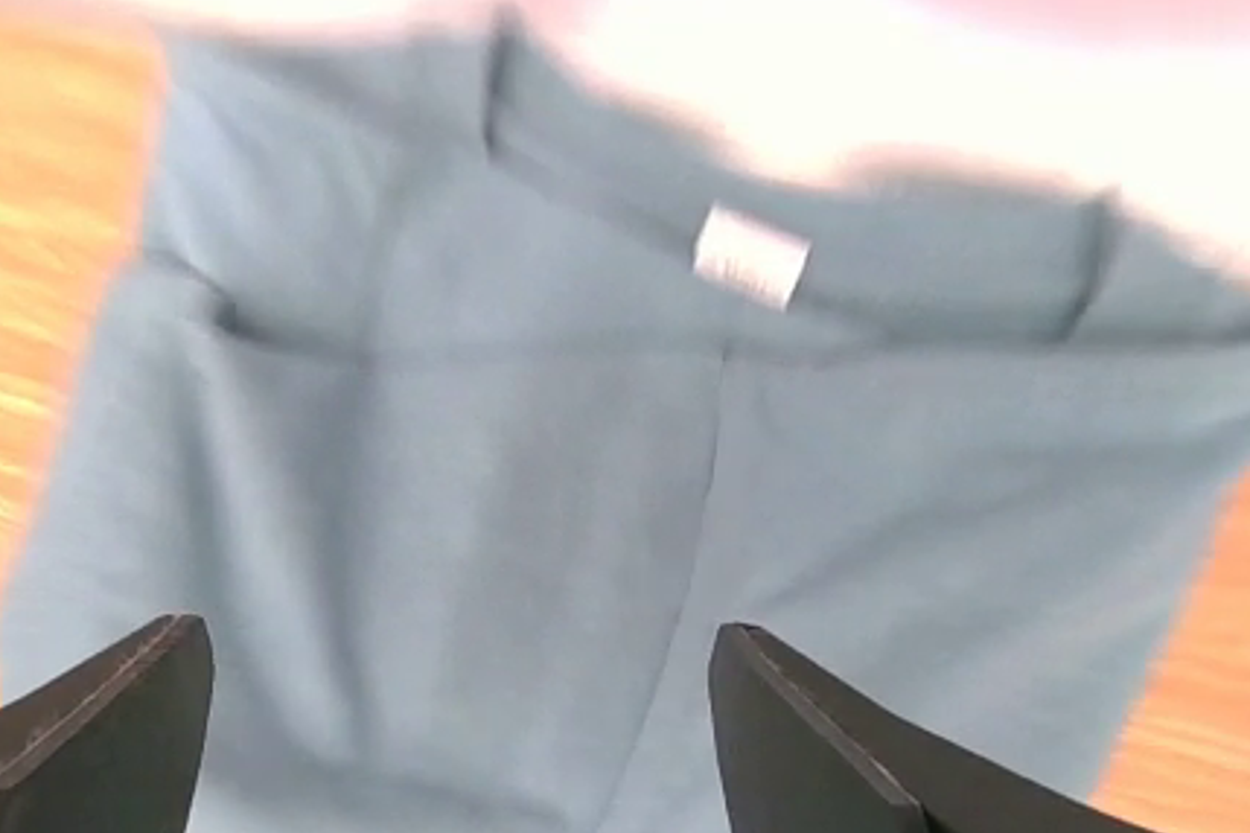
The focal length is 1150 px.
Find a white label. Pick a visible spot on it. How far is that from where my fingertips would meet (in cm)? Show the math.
Where the fingertips would meet: pixel (452, 649), depth ≈ 14.9 cm
White label: pixel (750, 257), depth ≈ 29.4 cm
Ahead = object depth - fingertip depth = 29.4 - 14.9 = 14.5 cm
Right of the fingertips ≈ 7.4 cm
Down from the fingertips ≈ -8.3 cm
Distance = √(ahead² + right² + down²) = √(14.5² + 7.4² + (-8.3)²) = 18.3 cm
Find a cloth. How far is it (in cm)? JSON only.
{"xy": [421, 409], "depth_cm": 30.7}
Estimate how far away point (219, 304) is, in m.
0.324
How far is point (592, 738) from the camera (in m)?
0.287
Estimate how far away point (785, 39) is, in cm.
28.8
